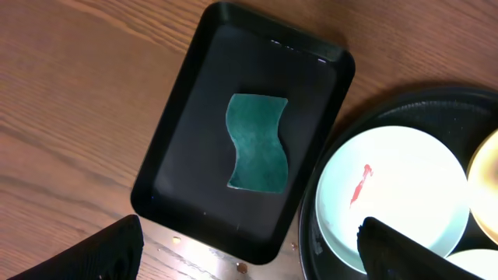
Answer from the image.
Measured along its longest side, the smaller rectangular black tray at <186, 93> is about twenty-seven centimetres.
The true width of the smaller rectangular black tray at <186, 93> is nineteen centimetres.
